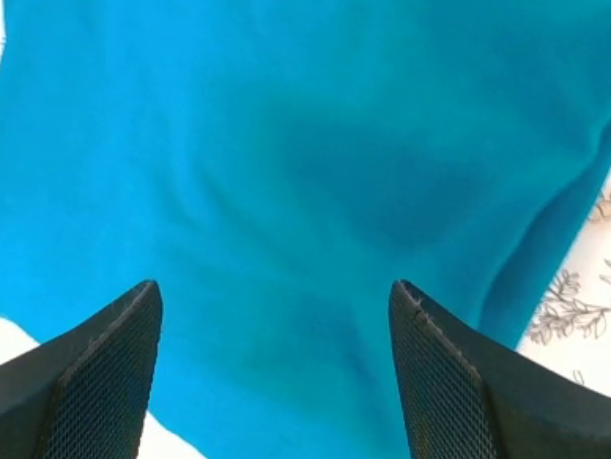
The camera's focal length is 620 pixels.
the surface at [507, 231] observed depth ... 18.0cm
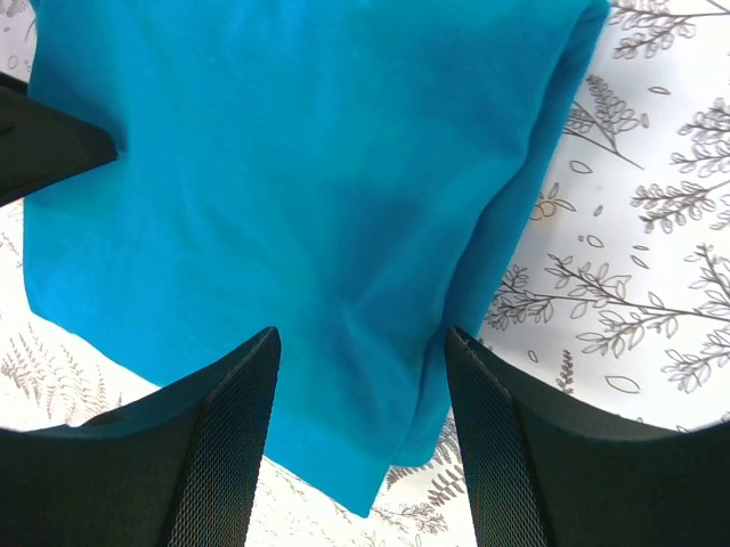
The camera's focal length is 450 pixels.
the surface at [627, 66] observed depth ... 12.3cm
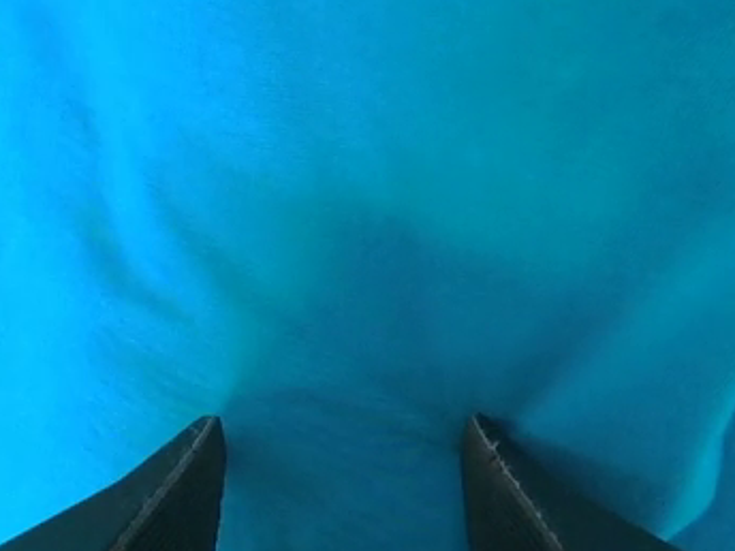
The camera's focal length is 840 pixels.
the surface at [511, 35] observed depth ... 12.4cm
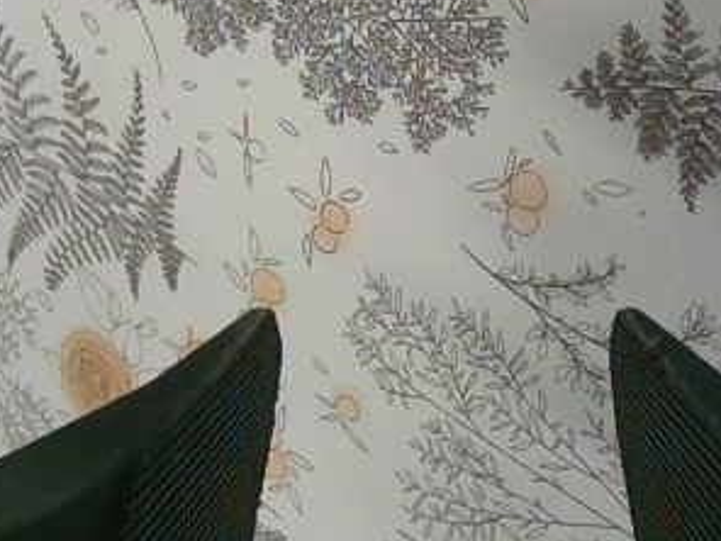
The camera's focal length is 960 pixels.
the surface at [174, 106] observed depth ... 29.1cm
